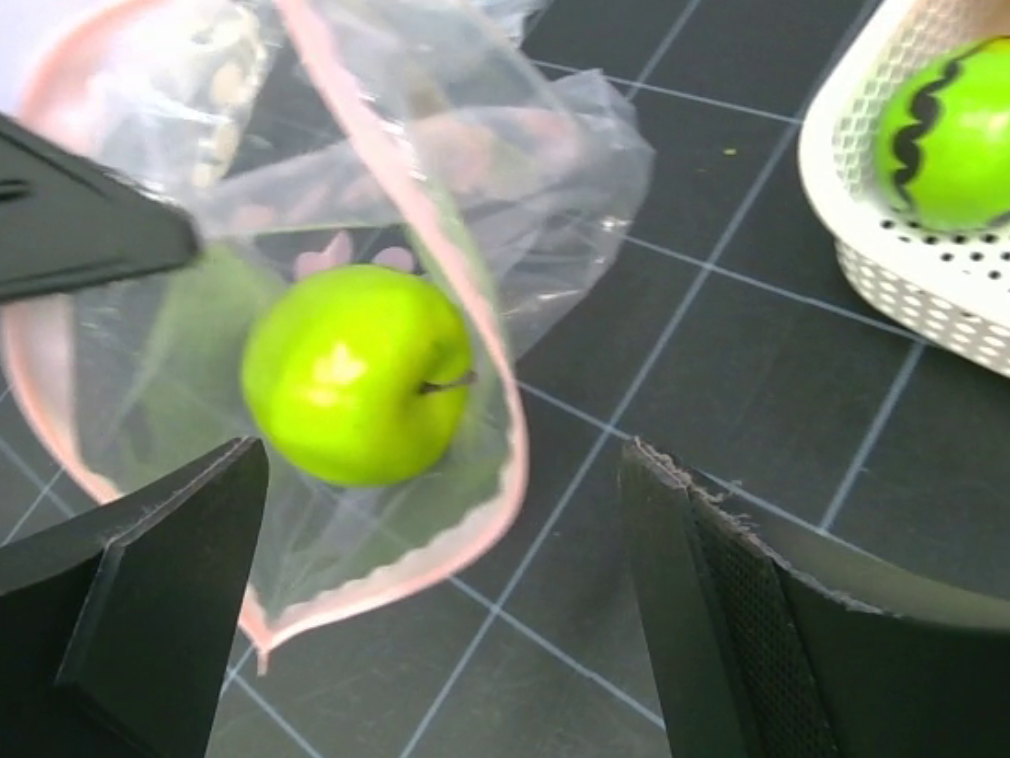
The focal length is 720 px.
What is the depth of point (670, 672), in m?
0.117
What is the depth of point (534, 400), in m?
0.395
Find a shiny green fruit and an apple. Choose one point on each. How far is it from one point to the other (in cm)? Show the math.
Shiny green fruit: pixel (957, 127), depth: about 29.7 cm
Apple: pixel (357, 367), depth: about 22.8 cm
Offset in the image plane: about 26.0 cm
Depth offset = 29.7 - 22.8 = 6.9 cm
Straight-line distance = sqrt(offset in the image plane^2 + depth offset^2) = sqrt(26.0^2 + 6.9^2) = 26.9 cm
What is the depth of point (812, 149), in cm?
30.5
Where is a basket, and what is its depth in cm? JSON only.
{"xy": [957, 289], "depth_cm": 26.1}
